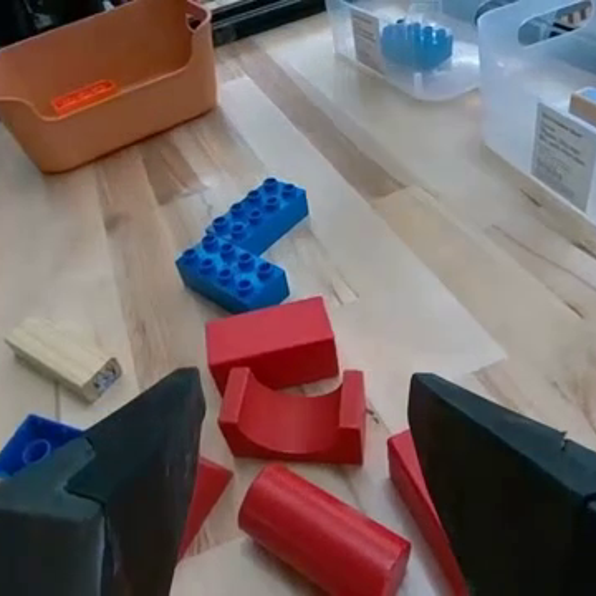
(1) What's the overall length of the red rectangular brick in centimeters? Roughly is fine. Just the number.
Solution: 6
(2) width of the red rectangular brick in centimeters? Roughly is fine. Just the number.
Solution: 4
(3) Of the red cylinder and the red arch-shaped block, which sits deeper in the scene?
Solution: red arch-shaped block
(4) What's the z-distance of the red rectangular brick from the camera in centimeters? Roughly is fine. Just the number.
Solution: 25
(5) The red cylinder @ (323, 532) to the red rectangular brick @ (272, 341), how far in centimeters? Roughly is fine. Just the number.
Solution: 9
